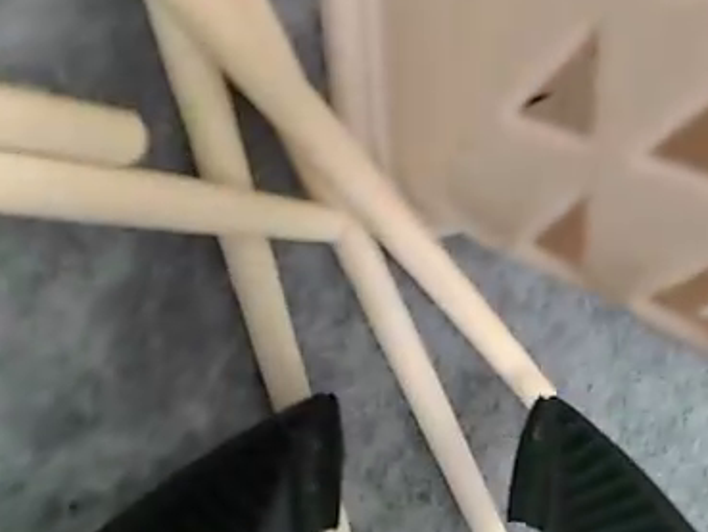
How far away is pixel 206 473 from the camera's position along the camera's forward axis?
10.8cm

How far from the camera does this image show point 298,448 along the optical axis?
117 mm

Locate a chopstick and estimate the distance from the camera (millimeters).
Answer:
[405,363], 144 millimeters

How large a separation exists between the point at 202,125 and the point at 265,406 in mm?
47

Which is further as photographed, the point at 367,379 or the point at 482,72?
the point at 367,379

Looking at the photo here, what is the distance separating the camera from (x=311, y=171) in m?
0.119

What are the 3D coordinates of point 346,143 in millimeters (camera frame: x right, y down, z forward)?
(-1, -17, 118)

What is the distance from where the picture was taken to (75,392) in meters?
0.108

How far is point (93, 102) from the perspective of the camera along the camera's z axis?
3.82 inches

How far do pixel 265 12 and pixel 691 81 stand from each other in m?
0.051

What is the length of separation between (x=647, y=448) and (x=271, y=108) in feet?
0.530

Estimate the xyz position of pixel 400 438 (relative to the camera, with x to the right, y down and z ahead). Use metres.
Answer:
(0.008, 0.031, 0.155)

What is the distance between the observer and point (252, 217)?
11.2 centimetres

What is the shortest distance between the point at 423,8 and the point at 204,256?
42 millimetres

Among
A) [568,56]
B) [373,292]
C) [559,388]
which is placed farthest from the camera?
[559,388]

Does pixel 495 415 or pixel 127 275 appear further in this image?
pixel 495 415

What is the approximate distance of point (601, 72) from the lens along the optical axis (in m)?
0.086

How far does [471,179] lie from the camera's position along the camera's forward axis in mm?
112
